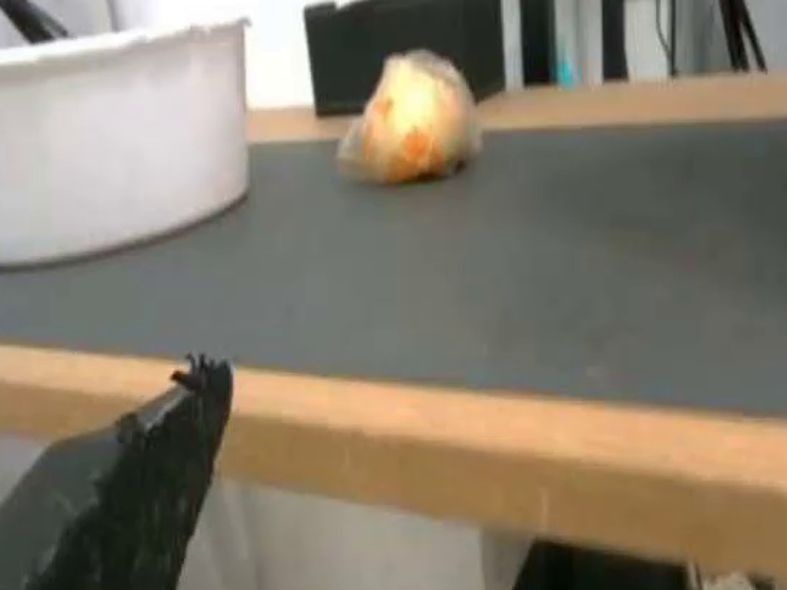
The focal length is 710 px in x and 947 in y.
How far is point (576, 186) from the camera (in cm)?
45.4
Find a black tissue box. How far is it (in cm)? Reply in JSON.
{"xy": [453, 20], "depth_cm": 73.7}
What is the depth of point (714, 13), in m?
2.65
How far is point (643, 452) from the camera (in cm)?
20.9
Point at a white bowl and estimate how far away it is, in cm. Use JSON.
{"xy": [61, 150], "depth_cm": 40.2}
